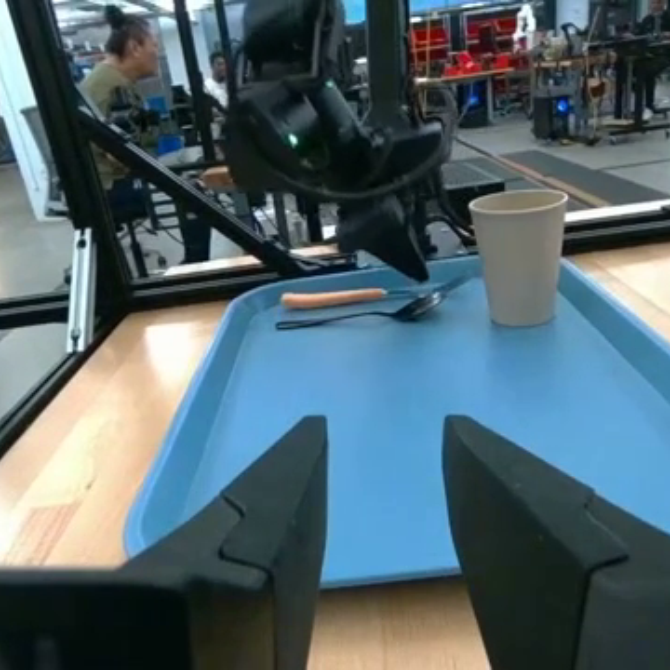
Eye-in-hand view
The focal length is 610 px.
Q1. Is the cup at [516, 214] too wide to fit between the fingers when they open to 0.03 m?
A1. yes

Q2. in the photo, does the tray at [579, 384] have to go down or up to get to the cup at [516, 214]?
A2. up

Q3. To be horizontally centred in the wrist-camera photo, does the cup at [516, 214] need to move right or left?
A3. left

